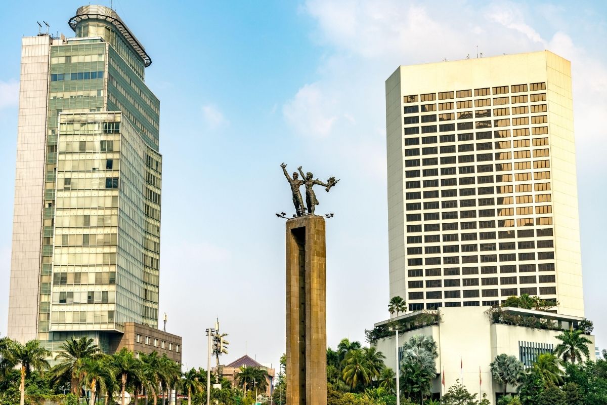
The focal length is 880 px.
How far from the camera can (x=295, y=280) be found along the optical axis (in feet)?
190

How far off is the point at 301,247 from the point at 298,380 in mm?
8905

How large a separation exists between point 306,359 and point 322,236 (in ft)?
26.7

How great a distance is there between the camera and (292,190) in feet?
194

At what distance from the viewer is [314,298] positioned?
5684 cm

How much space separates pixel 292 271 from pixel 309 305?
2.79 m

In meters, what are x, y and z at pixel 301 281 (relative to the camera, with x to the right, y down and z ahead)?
(-0.12, 5.24, 58.41)

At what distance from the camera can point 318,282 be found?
57.2m

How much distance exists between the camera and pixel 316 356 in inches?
2210

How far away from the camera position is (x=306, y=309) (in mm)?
57031

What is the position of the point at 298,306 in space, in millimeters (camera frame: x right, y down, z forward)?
(-316, 6794, 57594)

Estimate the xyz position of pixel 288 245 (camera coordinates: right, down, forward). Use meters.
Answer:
(-1.04, 2.88, 59.09)

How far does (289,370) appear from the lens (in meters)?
56.9

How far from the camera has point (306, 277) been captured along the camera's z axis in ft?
189

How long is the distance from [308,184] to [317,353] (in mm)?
11151

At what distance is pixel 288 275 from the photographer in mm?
58375
